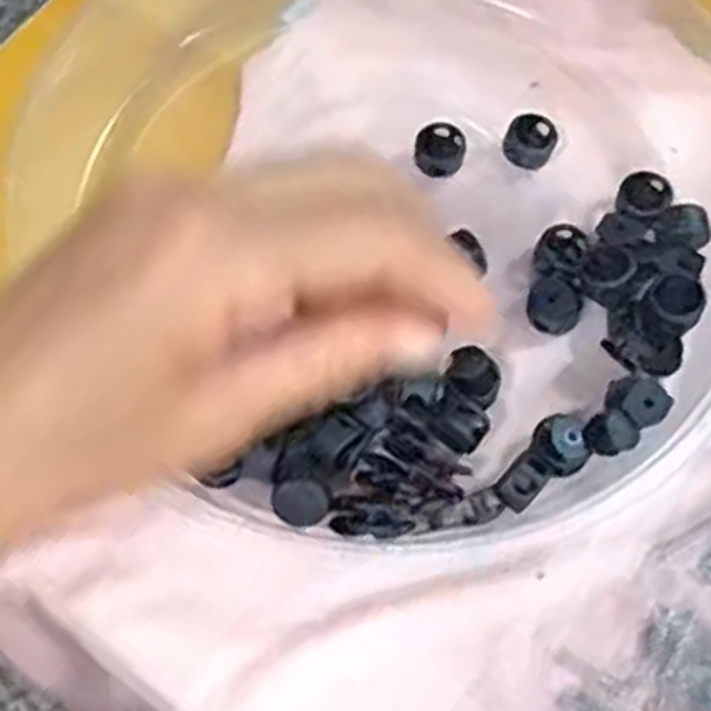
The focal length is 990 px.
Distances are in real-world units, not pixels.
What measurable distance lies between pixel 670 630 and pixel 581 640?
0.96 inches

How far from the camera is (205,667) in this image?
28.5 centimetres

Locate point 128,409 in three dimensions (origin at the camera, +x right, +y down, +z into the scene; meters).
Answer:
(-0.046, 0.011, 0.199)

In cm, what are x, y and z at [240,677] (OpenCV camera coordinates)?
(-3.3, 9.1, 28.3)

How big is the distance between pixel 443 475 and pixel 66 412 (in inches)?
5.24

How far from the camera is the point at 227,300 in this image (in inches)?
7.55

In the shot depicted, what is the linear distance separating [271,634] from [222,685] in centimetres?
2.0

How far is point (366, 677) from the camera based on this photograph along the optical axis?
0.282 meters

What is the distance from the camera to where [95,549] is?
0.296 metres

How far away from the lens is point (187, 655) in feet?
0.941

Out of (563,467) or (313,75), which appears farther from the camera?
(313,75)

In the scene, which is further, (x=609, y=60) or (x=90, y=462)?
(x=609, y=60)

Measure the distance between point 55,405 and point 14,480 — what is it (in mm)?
20

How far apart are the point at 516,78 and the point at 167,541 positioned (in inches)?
7.97

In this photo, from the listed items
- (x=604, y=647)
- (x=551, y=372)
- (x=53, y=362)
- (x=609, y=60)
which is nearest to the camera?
(x=53, y=362)

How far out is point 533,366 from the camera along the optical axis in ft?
1.055

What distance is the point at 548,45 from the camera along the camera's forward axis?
364 mm

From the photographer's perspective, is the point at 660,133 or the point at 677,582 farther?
the point at 660,133

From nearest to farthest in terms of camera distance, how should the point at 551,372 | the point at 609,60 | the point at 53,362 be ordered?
the point at 53,362 < the point at 551,372 < the point at 609,60

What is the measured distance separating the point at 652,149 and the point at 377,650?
191 millimetres

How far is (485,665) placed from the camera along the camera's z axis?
285 millimetres

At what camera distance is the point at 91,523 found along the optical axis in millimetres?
298

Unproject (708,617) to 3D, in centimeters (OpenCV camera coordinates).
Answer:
(9.9, 7.4, 28.8)
